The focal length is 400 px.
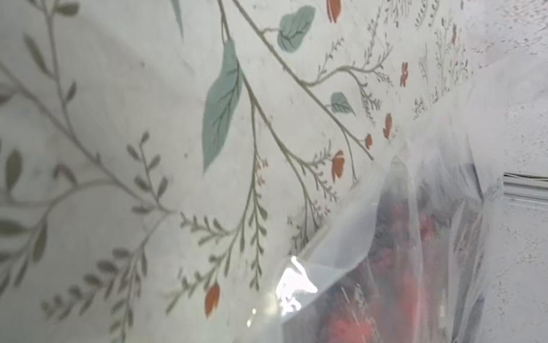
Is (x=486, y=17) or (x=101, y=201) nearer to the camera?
(x=101, y=201)

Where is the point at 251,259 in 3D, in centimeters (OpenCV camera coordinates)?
(-0.9, 3.0, 14.9)

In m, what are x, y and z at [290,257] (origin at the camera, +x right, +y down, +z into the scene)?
(0.005, 0.034, 0.174)

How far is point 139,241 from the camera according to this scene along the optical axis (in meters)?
0.10

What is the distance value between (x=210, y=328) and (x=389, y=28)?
7.64 inches

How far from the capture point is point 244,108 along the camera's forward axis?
13.5cm

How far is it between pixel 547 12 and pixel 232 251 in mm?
454

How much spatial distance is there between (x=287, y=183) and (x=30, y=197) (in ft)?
0.34

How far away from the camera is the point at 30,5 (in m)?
0.07

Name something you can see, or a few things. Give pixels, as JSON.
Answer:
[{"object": "film", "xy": [306, 306]}]

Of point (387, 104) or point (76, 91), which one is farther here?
point (387, 104)

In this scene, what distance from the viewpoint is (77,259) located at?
0.283 feet

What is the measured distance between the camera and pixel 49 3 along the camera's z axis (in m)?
0.07

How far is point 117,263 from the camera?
0.10m

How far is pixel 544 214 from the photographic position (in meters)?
0.81

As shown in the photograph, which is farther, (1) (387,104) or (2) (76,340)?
(1) (387,104)

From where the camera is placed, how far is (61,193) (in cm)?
8.2

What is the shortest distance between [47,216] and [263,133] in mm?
83
